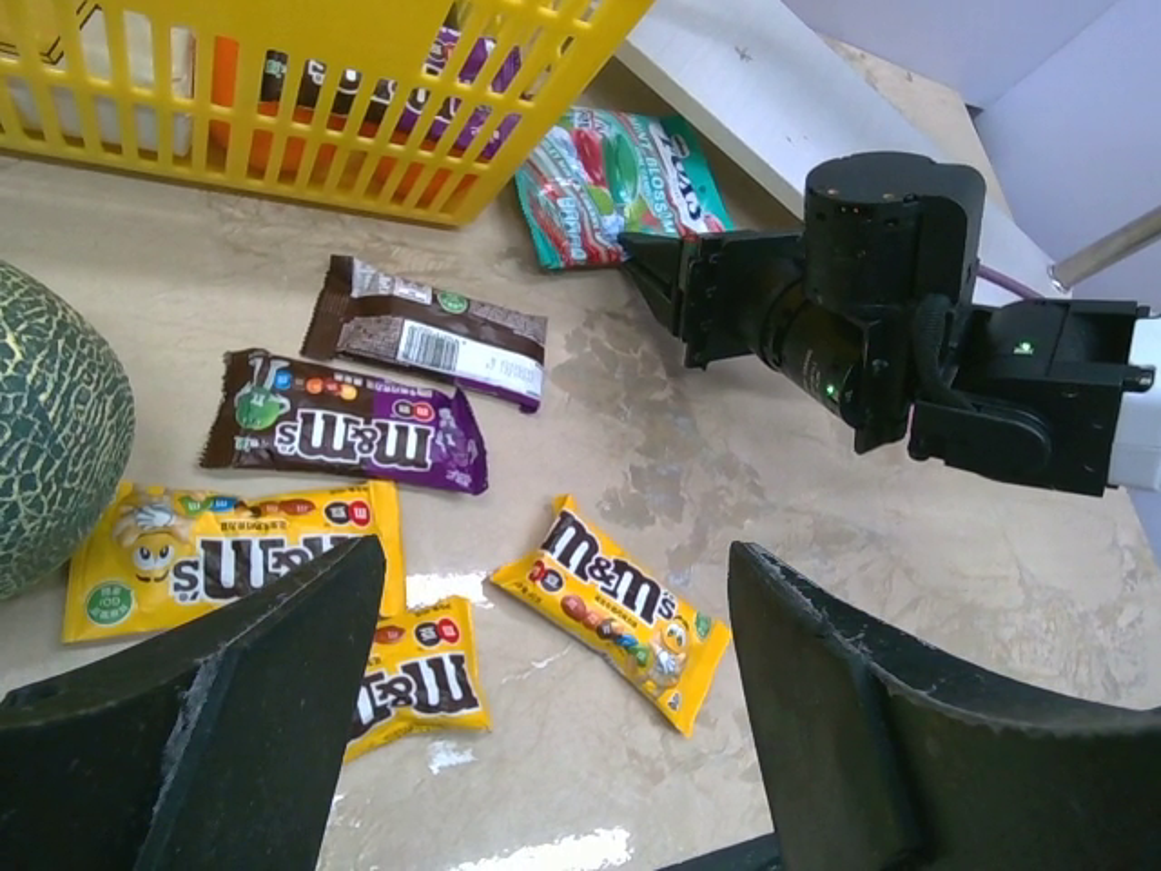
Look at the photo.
(1) Should I advise someone starting from the purple packet @ (x=292, y=416) to search to the right in the image for the yellow packet @ (x=583, y=581)?
Solution: yes
(2) If the yellow packet @ (x=583, y=581) is towed to the right on screen, is it being pulled toward the purple packet @ (x=292, y=416)?
Solution: no
